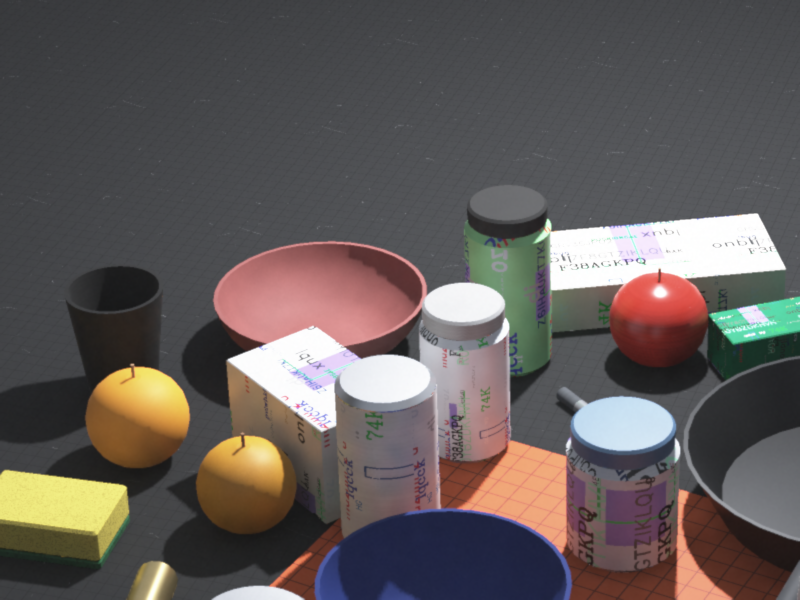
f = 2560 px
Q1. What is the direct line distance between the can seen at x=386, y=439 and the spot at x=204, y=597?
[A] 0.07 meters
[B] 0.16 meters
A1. B

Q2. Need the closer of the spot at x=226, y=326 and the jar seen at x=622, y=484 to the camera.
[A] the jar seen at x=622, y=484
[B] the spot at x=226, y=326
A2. A

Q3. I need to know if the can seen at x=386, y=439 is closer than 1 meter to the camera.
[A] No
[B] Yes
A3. A

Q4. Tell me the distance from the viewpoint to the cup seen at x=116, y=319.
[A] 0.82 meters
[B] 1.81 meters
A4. B

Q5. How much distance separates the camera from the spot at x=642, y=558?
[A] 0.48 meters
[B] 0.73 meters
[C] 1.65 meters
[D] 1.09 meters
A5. C

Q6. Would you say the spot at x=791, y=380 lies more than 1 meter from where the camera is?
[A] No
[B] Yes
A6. B

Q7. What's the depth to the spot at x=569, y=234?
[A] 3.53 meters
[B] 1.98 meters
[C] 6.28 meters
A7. B

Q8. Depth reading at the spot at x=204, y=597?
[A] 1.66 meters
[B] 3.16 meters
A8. A

